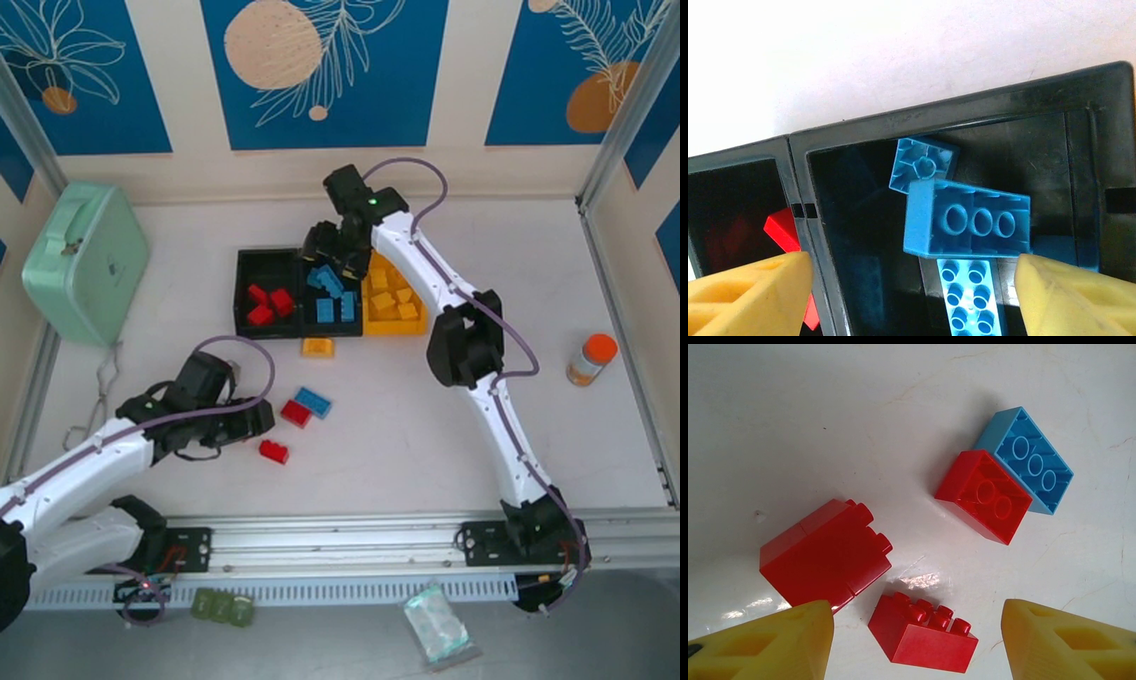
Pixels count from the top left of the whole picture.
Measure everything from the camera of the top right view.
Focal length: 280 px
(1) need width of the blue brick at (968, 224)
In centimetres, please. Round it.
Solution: approx. 3 cm
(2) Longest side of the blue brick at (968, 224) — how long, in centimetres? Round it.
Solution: approx. 6 cm
